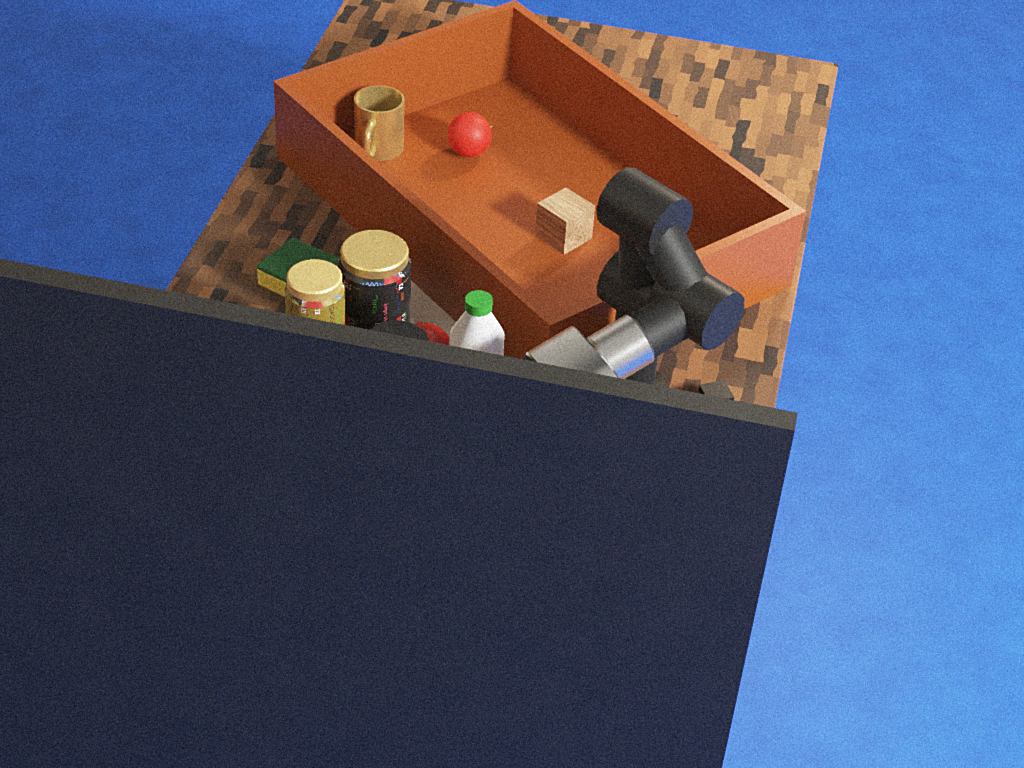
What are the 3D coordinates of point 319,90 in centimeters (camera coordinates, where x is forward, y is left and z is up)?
(239.8, 25.9, 39.5)

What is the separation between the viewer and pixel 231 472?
1.461 meters

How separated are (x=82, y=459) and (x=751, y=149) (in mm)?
1293

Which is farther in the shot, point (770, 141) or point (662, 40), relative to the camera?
point (662, 40)

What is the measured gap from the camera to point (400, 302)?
6.921 ft

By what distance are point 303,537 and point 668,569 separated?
309mm

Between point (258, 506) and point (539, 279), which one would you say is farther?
point (539, 279)

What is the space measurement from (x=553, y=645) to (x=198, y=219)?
79.50 inches

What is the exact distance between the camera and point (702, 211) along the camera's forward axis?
235.0 centimetres

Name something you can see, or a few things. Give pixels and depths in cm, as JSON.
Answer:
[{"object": "mug", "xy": [379, 121], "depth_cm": 239.4}, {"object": "block", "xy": [564, 220], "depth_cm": 226.9}]

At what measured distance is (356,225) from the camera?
91.26 inches

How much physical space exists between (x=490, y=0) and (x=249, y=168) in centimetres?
172.6

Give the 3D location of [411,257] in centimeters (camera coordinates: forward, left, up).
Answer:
(222.6, 12.5, 15.8)

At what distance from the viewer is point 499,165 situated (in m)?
2.443

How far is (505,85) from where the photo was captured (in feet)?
8.511

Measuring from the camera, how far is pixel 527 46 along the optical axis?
254.1cm

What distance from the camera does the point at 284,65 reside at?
3.768 meters

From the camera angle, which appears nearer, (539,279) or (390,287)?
(390,287)
